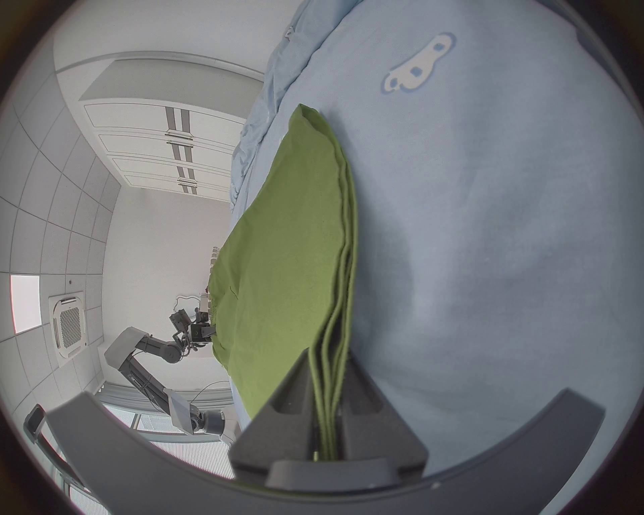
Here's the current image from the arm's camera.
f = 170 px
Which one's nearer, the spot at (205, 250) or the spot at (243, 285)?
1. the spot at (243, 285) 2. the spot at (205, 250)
1

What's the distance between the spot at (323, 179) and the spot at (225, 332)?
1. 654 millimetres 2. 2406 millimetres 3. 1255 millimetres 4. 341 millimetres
4

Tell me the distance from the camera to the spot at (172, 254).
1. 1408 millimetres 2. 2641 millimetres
2

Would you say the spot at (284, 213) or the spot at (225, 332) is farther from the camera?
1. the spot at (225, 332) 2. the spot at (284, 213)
1

